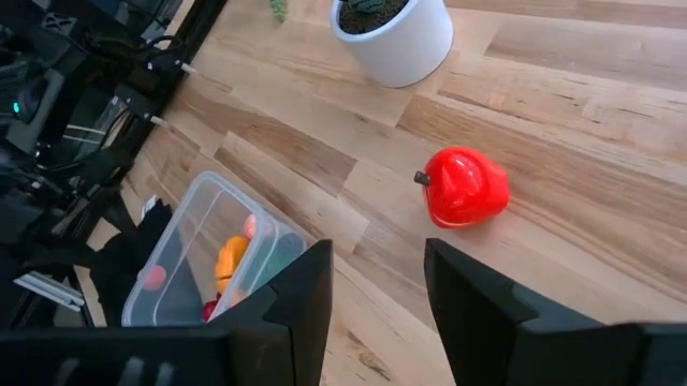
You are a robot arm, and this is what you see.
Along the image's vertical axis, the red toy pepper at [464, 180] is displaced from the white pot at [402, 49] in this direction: down.
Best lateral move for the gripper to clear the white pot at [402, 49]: left.
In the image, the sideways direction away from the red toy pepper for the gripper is left.
